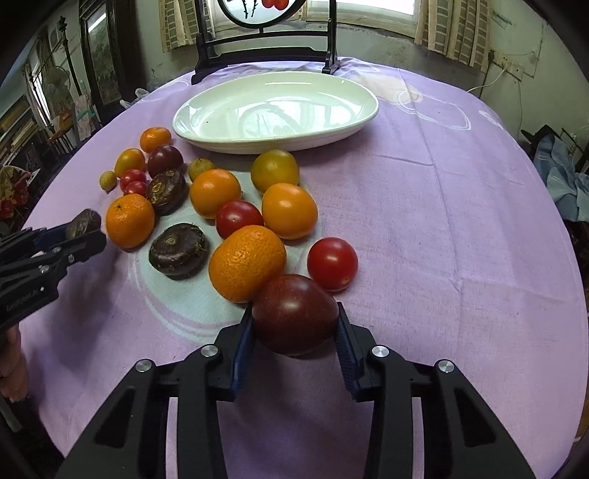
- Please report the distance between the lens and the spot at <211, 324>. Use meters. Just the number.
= 0.123
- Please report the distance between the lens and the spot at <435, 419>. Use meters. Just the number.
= 0.047
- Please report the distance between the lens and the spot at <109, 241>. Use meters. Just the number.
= 0.162
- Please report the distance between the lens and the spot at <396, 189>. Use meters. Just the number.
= 0.181
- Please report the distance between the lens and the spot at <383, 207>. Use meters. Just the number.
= 0.170
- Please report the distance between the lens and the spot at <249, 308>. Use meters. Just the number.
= 0.109
